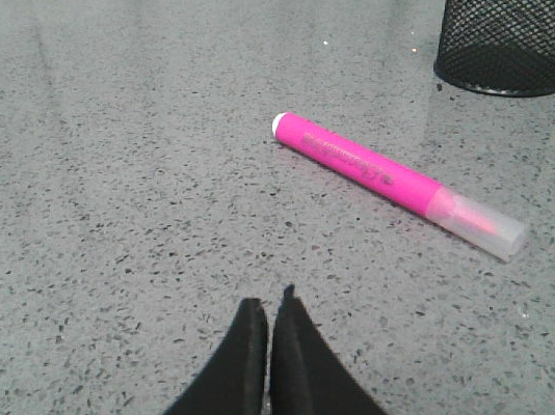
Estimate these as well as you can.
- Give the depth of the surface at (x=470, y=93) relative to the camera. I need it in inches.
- About 11.7 inches.
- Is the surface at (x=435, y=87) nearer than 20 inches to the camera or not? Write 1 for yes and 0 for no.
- 1
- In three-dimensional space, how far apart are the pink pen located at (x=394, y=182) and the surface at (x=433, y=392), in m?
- About 0.090 meters.
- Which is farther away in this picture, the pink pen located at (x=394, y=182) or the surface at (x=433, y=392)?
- The pink pen located at (x=394, y=182).
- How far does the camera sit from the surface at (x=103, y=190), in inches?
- About 9.1 inches.
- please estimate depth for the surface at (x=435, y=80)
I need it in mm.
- About 313 millimeters.
